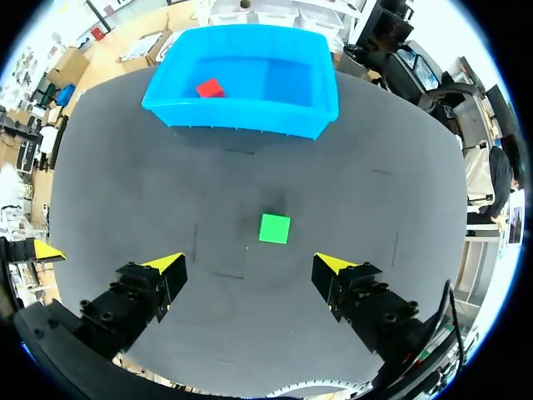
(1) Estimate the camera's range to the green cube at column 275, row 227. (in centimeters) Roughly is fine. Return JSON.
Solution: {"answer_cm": 18}
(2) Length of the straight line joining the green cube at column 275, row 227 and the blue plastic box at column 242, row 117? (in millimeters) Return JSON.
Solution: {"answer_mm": 128}
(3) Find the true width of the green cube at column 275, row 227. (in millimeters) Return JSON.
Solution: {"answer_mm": 30}
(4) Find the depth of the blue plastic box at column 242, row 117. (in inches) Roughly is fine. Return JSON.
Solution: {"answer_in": 7}
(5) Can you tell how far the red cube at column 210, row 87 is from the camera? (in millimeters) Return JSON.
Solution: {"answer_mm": 198}
